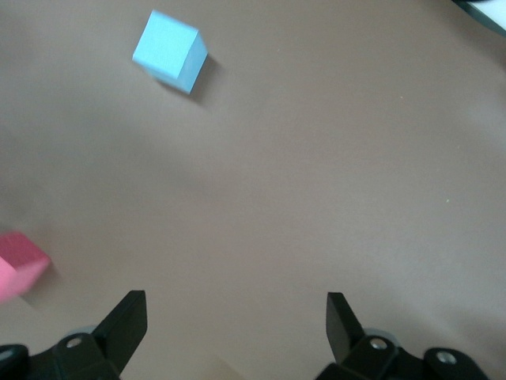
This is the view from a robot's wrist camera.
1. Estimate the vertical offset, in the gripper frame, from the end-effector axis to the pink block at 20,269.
Down 51 mm
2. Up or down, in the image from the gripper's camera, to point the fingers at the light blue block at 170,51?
Up
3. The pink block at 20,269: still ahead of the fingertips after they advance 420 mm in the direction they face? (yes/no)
No
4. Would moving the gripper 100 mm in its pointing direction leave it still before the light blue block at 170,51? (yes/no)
Yes
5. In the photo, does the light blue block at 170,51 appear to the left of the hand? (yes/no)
Yes
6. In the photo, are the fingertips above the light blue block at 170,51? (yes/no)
No
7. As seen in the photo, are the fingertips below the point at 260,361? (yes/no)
No
